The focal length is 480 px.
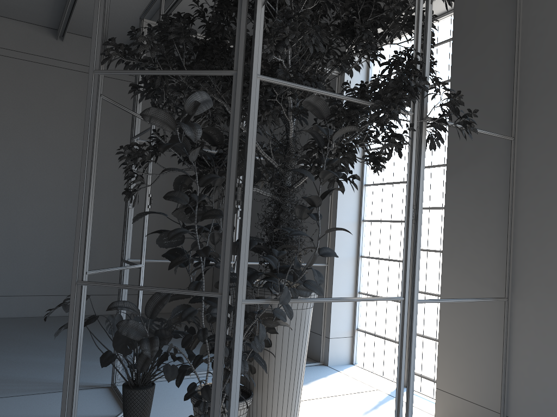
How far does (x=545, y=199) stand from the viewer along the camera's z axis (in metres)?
3.21

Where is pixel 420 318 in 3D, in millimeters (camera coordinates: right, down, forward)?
(1416, 1102, 4801)

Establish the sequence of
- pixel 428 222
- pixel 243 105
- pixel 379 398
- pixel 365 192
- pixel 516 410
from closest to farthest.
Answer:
1. pixel 243 105
2. pixel 516 410
3. pixel 379 398
4. pixel 428 222
5. pixel 365 192

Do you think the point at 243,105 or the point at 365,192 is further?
the point at 365,192

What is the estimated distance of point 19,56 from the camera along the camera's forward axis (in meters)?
7.05

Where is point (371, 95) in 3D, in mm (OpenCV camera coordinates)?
(704, -857, 3664)

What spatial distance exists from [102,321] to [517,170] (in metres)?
6.00

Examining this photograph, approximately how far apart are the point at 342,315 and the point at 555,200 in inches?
115

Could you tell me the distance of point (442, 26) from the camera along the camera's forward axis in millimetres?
4853

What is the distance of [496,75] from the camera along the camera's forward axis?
3611 mm

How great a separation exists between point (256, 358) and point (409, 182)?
59.9 inches

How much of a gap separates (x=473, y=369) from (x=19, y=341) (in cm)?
497

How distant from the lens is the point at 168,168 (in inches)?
93.1

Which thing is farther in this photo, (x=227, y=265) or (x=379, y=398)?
(x=379, y=398)

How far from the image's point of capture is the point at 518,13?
346 centimetres

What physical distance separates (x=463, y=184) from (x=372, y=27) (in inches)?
55.4

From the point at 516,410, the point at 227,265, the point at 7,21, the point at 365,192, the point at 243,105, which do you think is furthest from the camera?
the point at 7,21

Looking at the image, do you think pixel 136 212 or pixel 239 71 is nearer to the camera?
pixel 239 71

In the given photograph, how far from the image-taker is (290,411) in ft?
11.0

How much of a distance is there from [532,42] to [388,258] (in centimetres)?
260

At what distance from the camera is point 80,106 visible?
24.5ft

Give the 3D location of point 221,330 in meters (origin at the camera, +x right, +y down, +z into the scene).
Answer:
(-0.27, 0.59, 2.31)

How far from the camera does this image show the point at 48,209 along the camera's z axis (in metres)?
7.22
